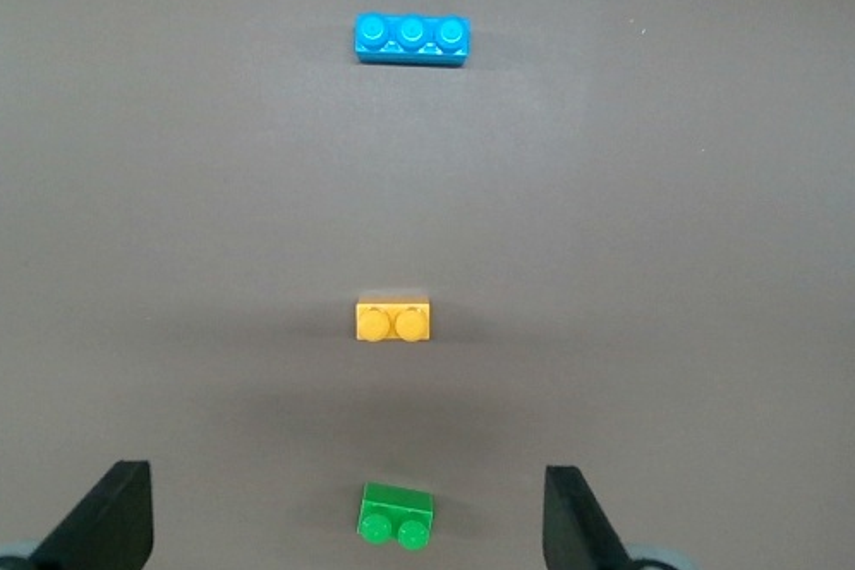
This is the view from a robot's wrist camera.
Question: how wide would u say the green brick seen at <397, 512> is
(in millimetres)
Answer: Approx. 42mm

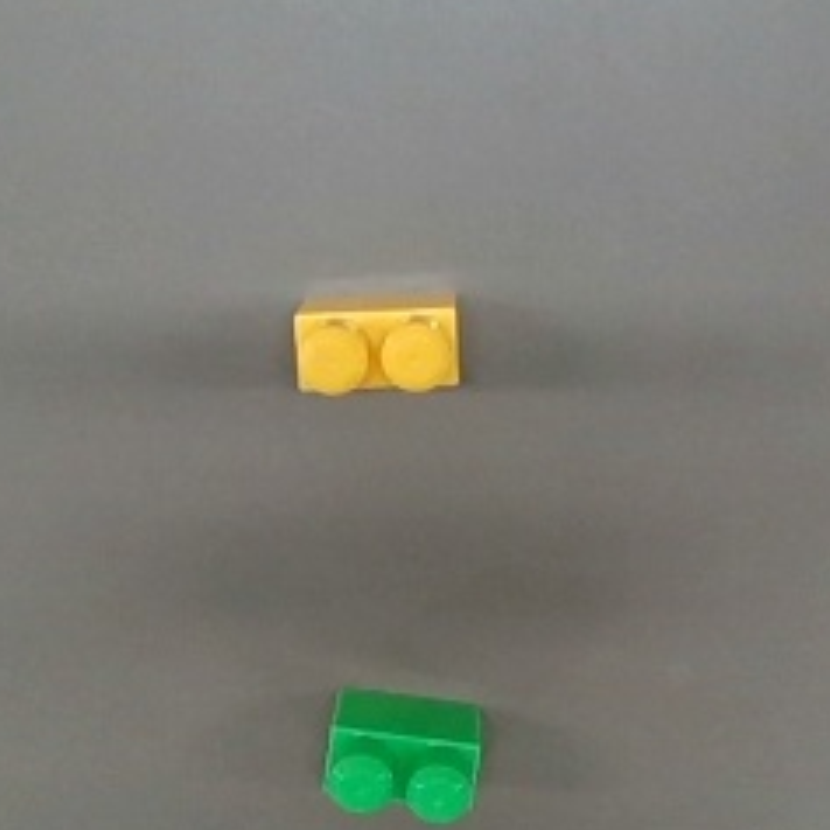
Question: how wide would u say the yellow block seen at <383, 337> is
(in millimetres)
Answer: Approx. 33mm

